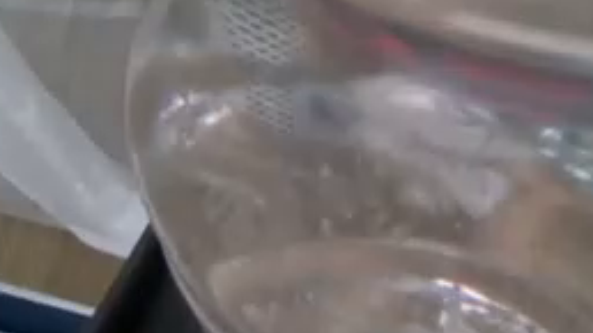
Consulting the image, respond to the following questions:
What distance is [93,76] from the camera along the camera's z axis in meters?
0.33

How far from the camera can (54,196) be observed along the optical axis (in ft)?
0.72

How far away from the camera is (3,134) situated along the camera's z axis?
0.673ft

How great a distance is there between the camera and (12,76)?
202 mm

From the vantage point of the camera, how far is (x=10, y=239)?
0.956 ft

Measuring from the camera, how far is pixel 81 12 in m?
0.34

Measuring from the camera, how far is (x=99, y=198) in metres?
0.23

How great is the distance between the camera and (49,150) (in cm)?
21.3

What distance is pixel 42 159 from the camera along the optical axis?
0.698 ft
